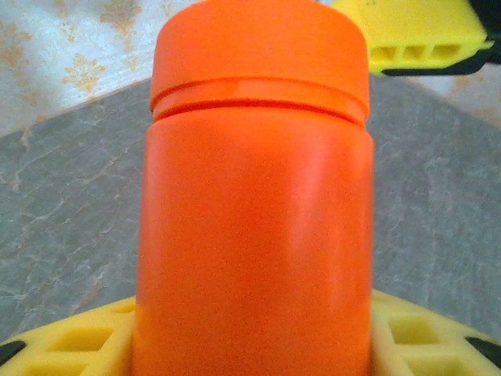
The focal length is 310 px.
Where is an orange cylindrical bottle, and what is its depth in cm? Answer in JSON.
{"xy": [254, 274], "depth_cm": 5.1}
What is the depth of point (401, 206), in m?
0.37
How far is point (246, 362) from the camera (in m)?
0.05
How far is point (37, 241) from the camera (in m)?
0.29
